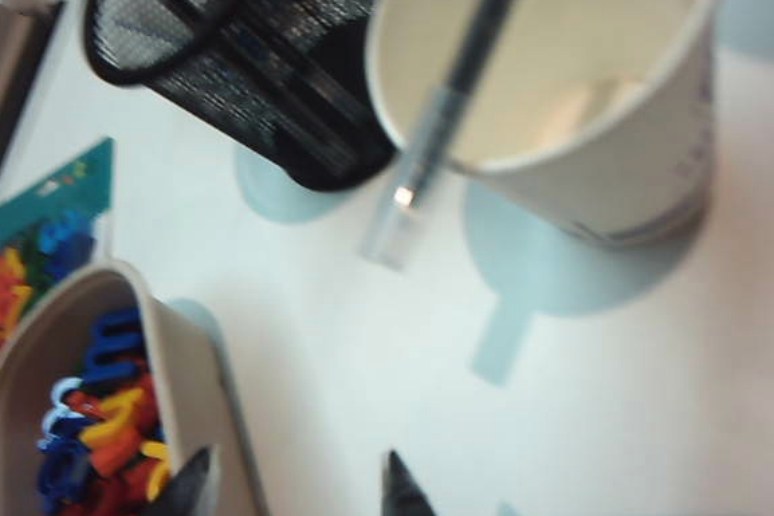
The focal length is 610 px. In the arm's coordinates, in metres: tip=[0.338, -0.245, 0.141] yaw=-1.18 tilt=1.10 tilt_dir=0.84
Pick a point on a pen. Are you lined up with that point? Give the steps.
Pen: pixel (452, 94)
Going straight down, the gripper lands at: (568, 496)
Error right in the picture ≈ 0.025 m (measured parallel to the ground, though from here the point appears left of the landing spot)
Error up in the picture ≈ 0.068 m
Picture right, in the arm's axes = (cos(yaw), sin(yaw)) = (cos(-1.18), sin(-1.18)) = (0.381, -0.925)
Picture up, in the arm's axes = (-sin(yaw), cos(yaw)) = (0.925, 0.381)
Move = error right × picture right + error up × picture up = 0.025 × (0.381, -0.925) + 0.068 × (0.925, 0.381) = (0.072, 0.003) m
Target = tip + move = (0.338, -0.245) + (0.072, 0.003) = (0.410, -0.242) m
Distance to move = √(0.072² + 0.003²) = 0.072 m
Lined up (within 0.02 m)? 0.072 ≥ 0.02, so no
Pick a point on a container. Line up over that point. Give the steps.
Container: pixel (231, 36)
Going straight down, the gripper lands at: (568, 496)
Error right in the picture ≈ -0.042 m
Error up in the picture ≈ 0.115 m
Picture right, in the arm's axes = (cos(yaw), sin(yaw)) = (cos(-1.18), sin(-1.18)) = (0.381, -0.925)
Picture up, in the arm's axes = (-sin(yaw), cos(yaw)) = (0.925, 0.381)
Move = error right × picture right + error up × picture up = -0.042 × (0.381, -0.925) + 0.115 × (0.925, 0.381) = (0.090, 0.083) m
Target = tip + move = (0.338, -0.245) + (0.090, 0.083) = (0.428, -0.162) m
Distance to move = √(0.090² + 0.083²) = 0.122 m
Lined up already (within 0.02 m)? 0.122 ≥ 0.02, so no
